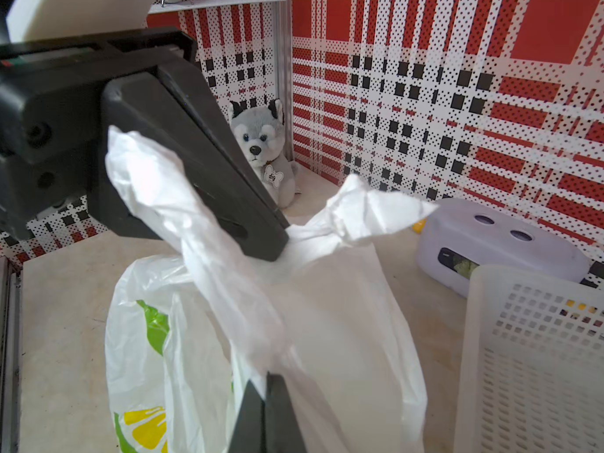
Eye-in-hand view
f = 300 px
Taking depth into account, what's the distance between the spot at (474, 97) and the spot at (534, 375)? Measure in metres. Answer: It's about 0.386 m.
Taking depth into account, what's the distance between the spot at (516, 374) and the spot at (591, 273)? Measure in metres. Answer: It's about 0.199 m.
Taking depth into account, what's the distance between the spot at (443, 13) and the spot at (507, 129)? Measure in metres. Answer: It's about 0.196 m.
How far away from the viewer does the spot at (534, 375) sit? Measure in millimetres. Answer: 419 mm from the camera.
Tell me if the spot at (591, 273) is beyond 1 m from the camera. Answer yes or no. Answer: No
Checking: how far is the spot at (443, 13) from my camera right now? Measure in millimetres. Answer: It's roughly 501 mm from the lens.
